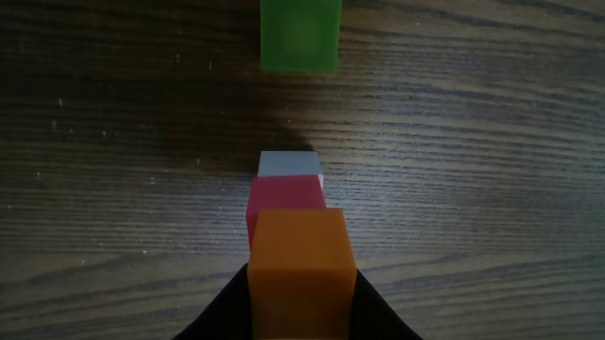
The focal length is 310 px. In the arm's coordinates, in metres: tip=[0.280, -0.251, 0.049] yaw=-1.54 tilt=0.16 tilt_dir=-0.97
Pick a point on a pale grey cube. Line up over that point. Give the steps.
Pale grey cube: at (289, 164)
Spot straight below the gripper: (296, 283)
Offset right in the picture ≈ 0.001 m
Offset up in the picture ≈ 0.023 m
Picture right, in the arm's axes = (cos(yaw), sin(yaw)) = (cos(-1.54), sin(-1.54)) = (0.031, -1.000)
Picture up, in the arm's axes = (-sin(yaw), cos(yaw)) = (1.000, 0.031)
Move = offset right × picture right + offset up × picture up = 0.001 × (0.031, -1.000) + 0.023 × (1.000, 0.031) = (0.023, 0.000) m
Goal = tip + move = (0.280, -0.251) + (0.023, 0.000) = (0.303, -0.251) m
Length of the move = √(0.023² + 0.000²) = 0.023 m
Already lined up (within 0.02 m)? 0.023 ≥ 0.02, so no
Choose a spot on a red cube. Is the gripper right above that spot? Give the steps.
Red cube: at (283, 196)
Spot straight below the gripper: (296, 283)
Offset right in the picture ≈ -0.003 m
Offset up in the picture ≈ 0.020 m
Picture right, in the arm's axes = (cos(yaw), sin(yaw)) = (cos(-1.54), sin(-1.54)) = (0.031, -1.000)
Picture up, in the arm's axes = (-sin(yaw), cos(yaw)) = (1.000, 0.031)
Move = offset right × picture right + offset up × picture up = -0.003 × (0.031, -1.000) + 0.020 × (1.000, 0.031) = (0.020, 0.004) m
Goal = tip + move = (0.280, -0.251) + (0.020, 0.004) = (0.300, -0.247) m
Length of the move = √(0.020² + 0.004²) = 0.02040 m
Lined up (within 0.02 m)? 0.02040 ≥ 0.02, so no
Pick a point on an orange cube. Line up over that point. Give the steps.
Orange cube: at (302, 269)
Spot straight below the gripper: (296, 283)
Offset right in the picture ≈ 0.001 m
Offset up in the picture ≈ 0.018 m
Picture right, in the arm's axes = (cos(yaw), sin(yaw)) = (cos(-1.54), sin(-1.54)) = (0.031, -1.000)
Picture up, in the arm's axes = (-sin(yaw), cos(yaw)) = (1.000, 0.031)
Move = offset right × picture right + offset up × picture up = 0.001 × (0.031, -1.000) + 0.018 × (1.000, 0.031) = (0.018, 0.000) m
Goal = tip + move = (0.280, -0.251) + (0.018, 0.000) = (0.298, -0.251) m
Length of the move = √(0.018² + 0.000²) = 0.018 m
Already lined up (within 0.02 m)? 0.018 < 0.02, so yes
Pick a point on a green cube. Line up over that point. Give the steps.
Green cube: at (302, 34)
Spot straight below the gripper: (296, 283)
Offset right in the picture ≈ 0.005 m
Offset up in the picture ≈ 0.073 m
Picture right, in the arm's axes = (cos(yaw), sin(yaw)) = (cos(-1.54), sin(-1.54)) = (0.031, -1.000)
Picture up, in the arm's axes = (-sin(yaw), cos(yaw)) = (1.000, 0.031)
Move = offset right × picture right + offset up × picture up = 0.005 × (0.031, -1.000) + 0.073 × (1.000, 0.031) = (0.073, -0.003) m
Goal = tip + move = (0.280, -0.251) + (0.073, -0.003) = (0.353, -0.254) m
Length of the move = √(0.073² + (-0.003)²) = 0.073 m
Already lined up (within 0.02 m)? 0.073 ≥ 0.02, so no
